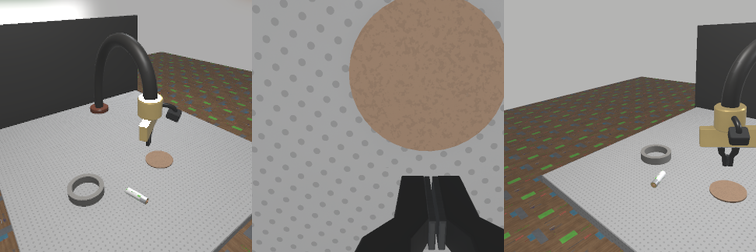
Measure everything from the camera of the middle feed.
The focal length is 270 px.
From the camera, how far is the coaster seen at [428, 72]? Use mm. 152mm.
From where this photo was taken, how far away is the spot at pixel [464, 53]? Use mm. 146mm.
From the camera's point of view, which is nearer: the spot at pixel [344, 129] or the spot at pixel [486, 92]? The spot at pixel [486, 92].
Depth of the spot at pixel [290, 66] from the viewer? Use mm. 168mm.
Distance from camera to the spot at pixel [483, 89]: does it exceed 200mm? Nope.
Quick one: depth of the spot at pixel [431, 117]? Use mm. 161mm.
